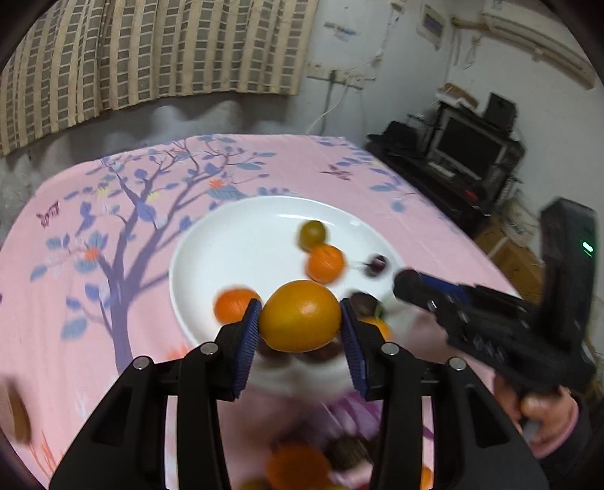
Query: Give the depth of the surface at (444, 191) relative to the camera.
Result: ~88.3 cm
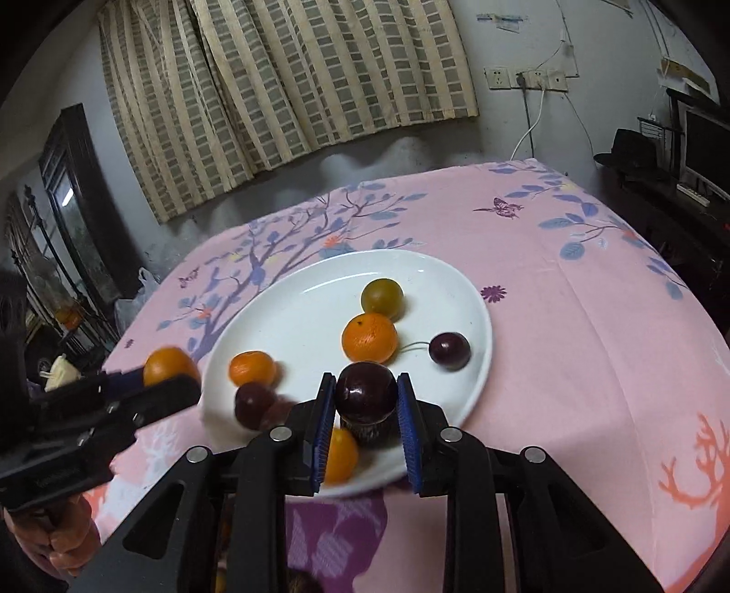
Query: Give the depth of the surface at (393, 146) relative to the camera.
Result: ~87.8 cm
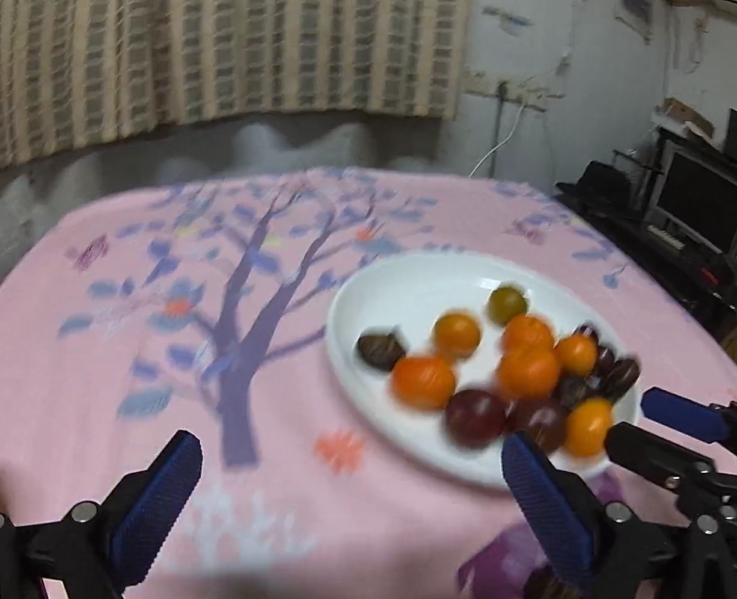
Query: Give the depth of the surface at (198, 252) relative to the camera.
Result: ~37.8 cm
